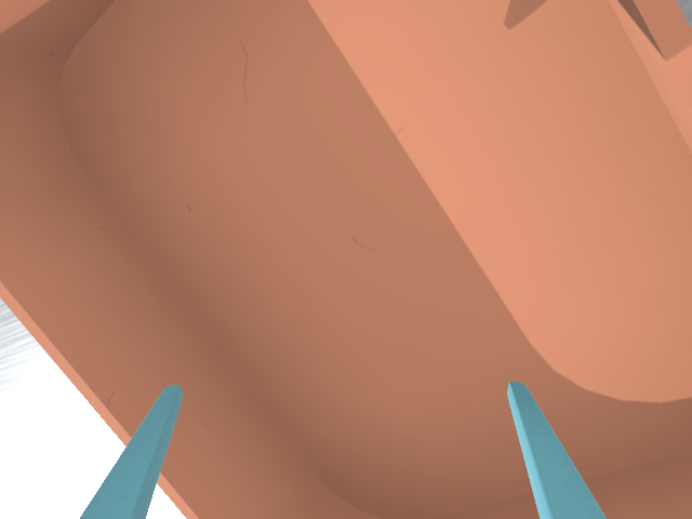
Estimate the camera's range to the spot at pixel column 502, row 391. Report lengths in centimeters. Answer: 13.8
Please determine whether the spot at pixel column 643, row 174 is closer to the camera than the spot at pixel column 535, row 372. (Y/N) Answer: Y
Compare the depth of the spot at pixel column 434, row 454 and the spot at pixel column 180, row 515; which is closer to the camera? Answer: spot at pixel column 434, row 454
